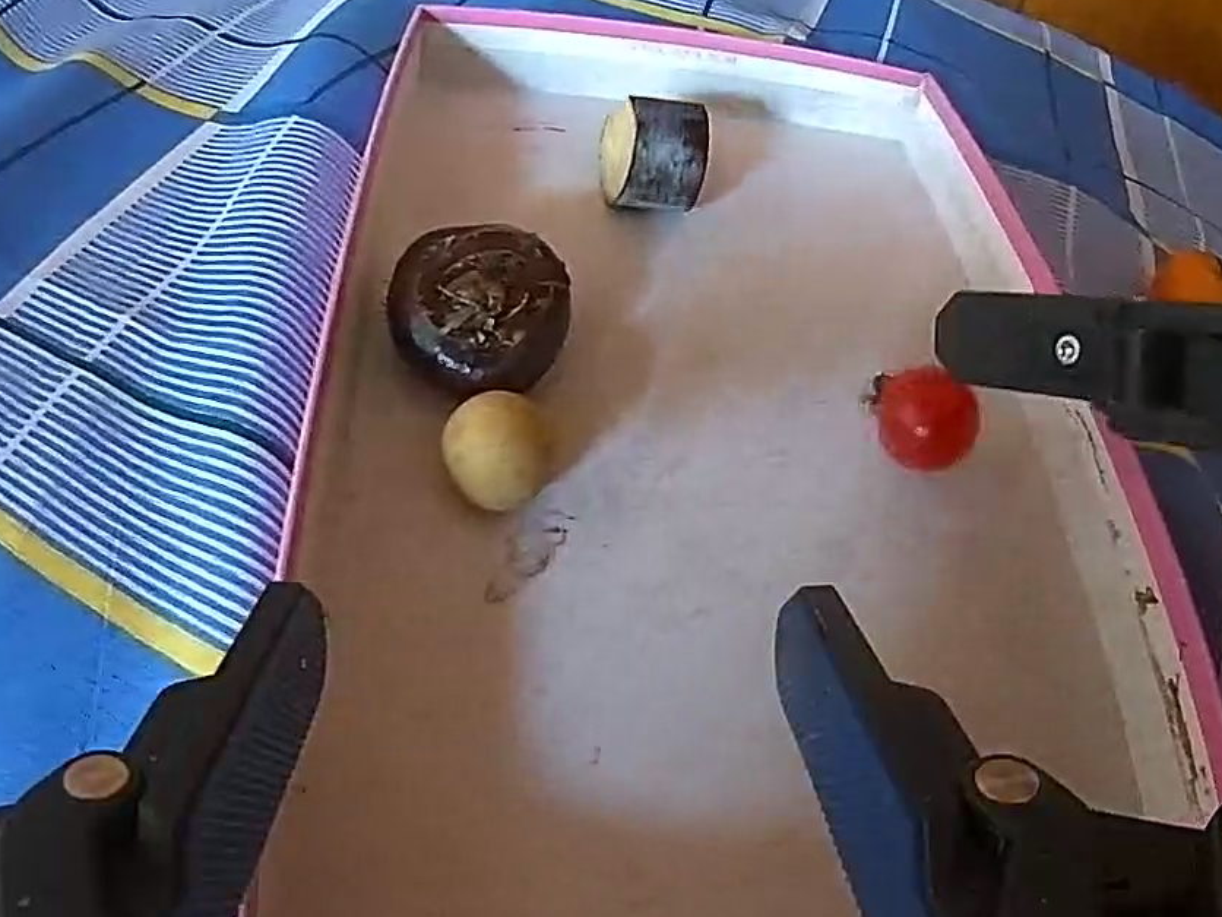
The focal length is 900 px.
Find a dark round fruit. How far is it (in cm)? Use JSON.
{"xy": [477, 302], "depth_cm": 20.0}
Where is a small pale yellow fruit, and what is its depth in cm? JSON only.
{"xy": [493, 440], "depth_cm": 18.0}
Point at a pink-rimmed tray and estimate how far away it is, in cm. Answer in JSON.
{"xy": [550, 903], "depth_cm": 13.7}
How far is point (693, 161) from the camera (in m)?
0.242
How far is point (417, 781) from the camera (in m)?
0.150
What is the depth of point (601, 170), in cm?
27.0
